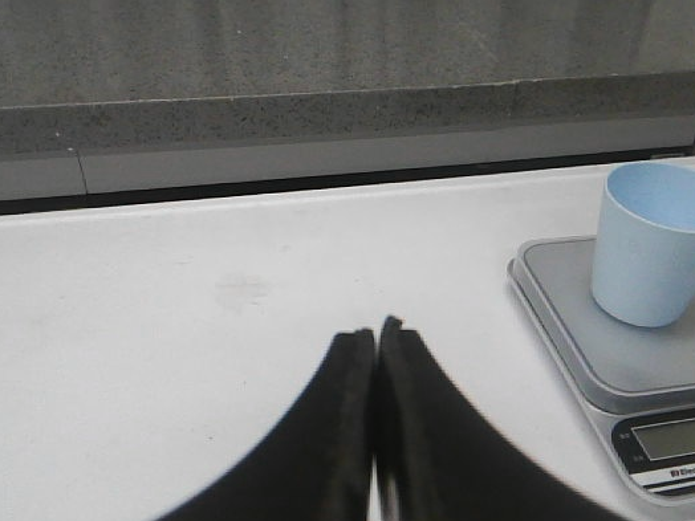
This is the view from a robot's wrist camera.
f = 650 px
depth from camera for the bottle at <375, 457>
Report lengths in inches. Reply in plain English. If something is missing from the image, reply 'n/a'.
n/a
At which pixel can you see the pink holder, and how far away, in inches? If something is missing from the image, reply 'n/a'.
n/a
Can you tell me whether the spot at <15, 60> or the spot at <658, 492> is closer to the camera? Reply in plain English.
Looks like the spot at <658, 492>.
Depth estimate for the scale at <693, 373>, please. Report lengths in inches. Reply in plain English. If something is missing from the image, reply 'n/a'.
About 14.8 inches from the camera.
